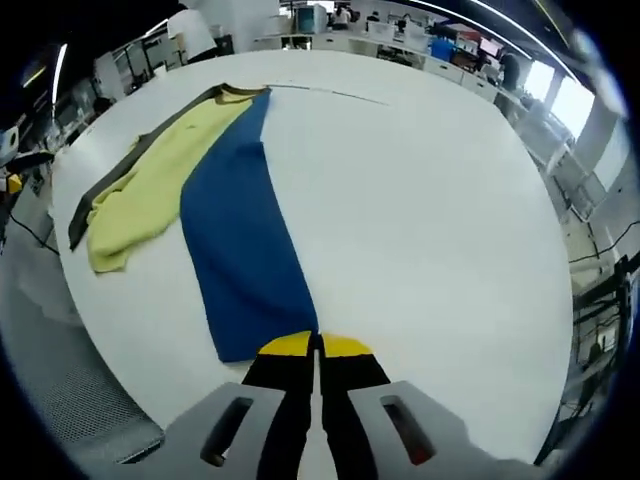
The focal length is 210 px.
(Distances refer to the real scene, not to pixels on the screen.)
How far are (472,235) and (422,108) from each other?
12.67 inches

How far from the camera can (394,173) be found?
8.91 inches

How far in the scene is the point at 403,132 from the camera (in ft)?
0.914

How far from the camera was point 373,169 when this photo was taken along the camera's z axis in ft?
0.753

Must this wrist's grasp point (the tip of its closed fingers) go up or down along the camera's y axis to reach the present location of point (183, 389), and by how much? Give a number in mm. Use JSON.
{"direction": "down", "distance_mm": 64}

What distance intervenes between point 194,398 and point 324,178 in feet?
0.797

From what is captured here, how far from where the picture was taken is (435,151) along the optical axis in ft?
0.844

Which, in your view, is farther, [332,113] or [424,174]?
[332,113]

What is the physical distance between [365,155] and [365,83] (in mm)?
327

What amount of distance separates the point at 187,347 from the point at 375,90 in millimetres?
547

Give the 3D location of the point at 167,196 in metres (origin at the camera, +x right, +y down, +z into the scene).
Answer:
(-0.173, -0.051, 0.199)

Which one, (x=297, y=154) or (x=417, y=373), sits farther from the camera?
(x=297, y=154)

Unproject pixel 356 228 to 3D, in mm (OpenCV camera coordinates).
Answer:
(36, -11, 188)

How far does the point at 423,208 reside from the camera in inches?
7.89

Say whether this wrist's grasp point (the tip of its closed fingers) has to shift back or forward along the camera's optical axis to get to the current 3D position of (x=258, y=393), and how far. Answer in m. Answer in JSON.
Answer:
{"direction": "back", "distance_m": 0.073}

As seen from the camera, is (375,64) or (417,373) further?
(375,64)

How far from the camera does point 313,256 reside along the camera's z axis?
6.85 inches

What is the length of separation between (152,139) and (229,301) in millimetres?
375

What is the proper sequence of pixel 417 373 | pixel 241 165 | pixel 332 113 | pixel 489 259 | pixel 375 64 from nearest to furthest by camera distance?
pixel 417 373 < pixel 489 259 < pixel 241 165 < pixel 332 113 < pixel 375 64

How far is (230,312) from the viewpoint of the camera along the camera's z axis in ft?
0.463

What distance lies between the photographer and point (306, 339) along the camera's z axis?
96 mm

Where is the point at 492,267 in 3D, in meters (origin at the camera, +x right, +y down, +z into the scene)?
(0.185, 0.028, 0.163)

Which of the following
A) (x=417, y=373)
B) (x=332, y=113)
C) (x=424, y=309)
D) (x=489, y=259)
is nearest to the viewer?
(x=417, y=373)

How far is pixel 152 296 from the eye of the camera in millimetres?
151

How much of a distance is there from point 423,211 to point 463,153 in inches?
7.23

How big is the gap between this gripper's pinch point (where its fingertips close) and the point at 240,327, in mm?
66

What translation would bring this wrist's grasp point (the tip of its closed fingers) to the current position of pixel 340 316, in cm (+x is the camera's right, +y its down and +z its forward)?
(0.7, 0.1, 2.1)
